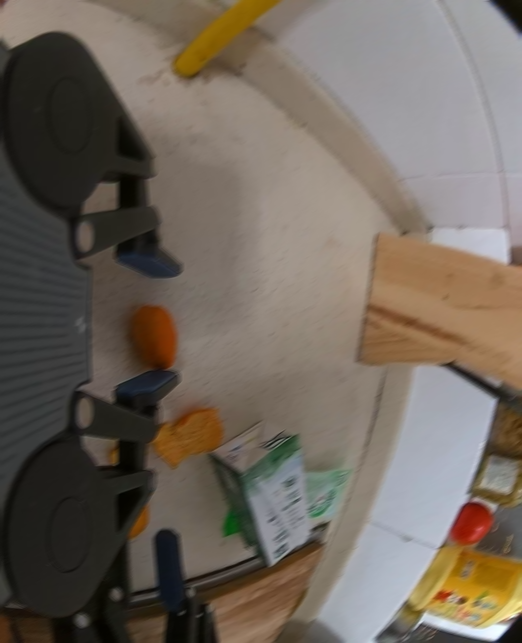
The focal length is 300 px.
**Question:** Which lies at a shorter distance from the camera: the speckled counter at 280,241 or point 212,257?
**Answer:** point 212,257

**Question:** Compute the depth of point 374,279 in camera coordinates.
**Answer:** 32.7 centimetres

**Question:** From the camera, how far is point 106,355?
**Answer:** 15.2 centimetres

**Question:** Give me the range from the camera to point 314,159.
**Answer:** 25.1 centimetres

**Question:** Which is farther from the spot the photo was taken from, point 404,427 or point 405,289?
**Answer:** point 404,427

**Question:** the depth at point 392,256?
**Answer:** 31.2 centimetres

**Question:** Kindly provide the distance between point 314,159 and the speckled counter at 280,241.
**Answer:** 10.1 centimetres

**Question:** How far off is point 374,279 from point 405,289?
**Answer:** 4.3 centimetres

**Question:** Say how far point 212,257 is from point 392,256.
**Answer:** 23.1 centimetres

